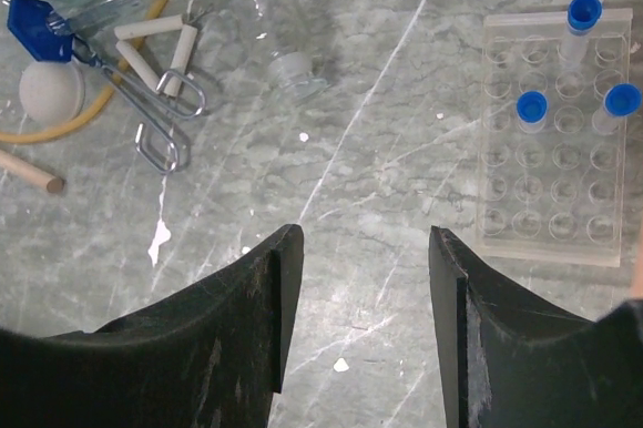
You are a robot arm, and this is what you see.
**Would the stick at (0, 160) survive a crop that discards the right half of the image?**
yes

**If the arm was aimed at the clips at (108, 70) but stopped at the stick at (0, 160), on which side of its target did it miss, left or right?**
left

